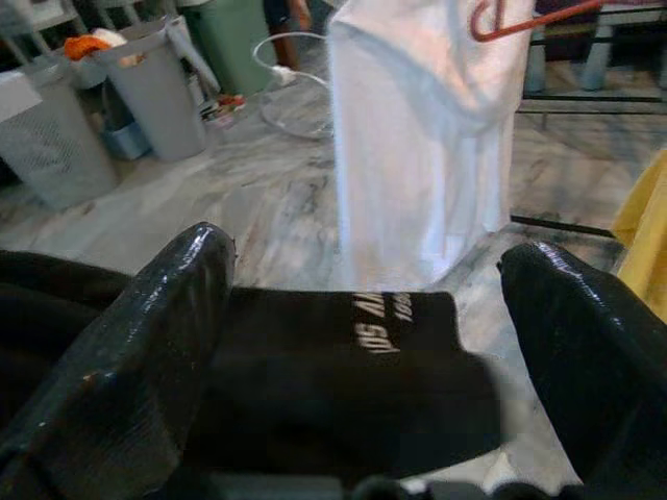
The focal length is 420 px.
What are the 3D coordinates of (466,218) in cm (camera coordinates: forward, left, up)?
(75.3, -23.9, 5.4)

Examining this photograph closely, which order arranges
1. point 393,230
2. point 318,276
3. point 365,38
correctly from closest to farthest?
point 365,38, point 393,230, point 318,276

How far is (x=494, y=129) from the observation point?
663 millimetres

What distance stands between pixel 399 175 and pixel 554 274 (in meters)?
0.588

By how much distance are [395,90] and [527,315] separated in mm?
542

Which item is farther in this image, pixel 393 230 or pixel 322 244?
pixel 322 244

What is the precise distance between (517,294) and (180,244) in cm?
7.3

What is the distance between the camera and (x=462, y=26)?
56.5 centimetres

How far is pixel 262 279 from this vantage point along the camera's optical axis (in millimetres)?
1159

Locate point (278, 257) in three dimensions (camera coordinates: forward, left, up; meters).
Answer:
(1.212, 0.152, -0.026)

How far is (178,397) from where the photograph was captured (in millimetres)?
69

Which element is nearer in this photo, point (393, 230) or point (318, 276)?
point (393, 230)

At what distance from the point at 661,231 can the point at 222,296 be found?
615 millimetres

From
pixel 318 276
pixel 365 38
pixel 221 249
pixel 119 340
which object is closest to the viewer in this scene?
pixel 119 340

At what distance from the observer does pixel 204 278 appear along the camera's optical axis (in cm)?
8.1

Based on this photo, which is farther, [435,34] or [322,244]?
[322,244]

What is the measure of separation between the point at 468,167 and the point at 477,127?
7.0cm

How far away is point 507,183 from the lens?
2.460 feet

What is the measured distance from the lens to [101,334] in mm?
60

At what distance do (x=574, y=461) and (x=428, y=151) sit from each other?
608 mm

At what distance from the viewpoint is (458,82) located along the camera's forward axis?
1.938 feet

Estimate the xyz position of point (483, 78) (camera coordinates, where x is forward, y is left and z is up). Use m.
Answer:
(0.603, -0.216, 0.243)

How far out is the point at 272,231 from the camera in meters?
1.314
